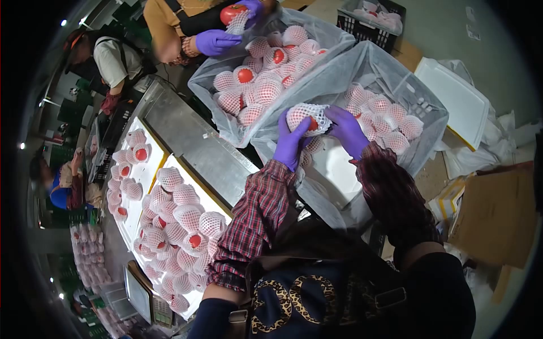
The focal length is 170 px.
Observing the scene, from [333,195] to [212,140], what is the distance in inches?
19.21

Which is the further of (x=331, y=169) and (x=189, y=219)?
(x=331, y=169)

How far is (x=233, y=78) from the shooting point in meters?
0.543

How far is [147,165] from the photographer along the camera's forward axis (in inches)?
24.68

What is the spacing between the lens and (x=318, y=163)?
64.5cm

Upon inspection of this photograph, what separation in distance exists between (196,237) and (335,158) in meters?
0.565

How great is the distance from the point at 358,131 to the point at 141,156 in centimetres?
84.7

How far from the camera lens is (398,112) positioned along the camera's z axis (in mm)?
474

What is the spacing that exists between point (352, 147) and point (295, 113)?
0.138m

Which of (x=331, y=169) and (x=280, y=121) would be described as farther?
(x=331, y=169)

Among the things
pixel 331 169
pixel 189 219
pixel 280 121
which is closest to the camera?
pixel 280 121

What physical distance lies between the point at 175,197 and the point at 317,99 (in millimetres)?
531

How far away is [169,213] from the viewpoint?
0.491m

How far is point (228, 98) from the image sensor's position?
494mm

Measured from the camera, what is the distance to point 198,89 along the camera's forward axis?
1.552 feet

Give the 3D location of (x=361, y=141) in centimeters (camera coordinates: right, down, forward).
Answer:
(15.7, -6.3, 31.8)

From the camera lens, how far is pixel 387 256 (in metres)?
0.194

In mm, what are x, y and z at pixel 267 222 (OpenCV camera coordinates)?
(-31, 95, 325)

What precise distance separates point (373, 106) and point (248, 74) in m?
0.466

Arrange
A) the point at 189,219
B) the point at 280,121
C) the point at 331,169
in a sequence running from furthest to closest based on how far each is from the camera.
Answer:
the point at 331,169 > the point at 189,219 > the point at 280,121

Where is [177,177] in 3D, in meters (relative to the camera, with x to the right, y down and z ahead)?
(-0.378, 0.016, 0.544)

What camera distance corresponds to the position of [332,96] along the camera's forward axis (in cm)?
47.7

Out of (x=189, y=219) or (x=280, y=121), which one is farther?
(x=189, y=219)
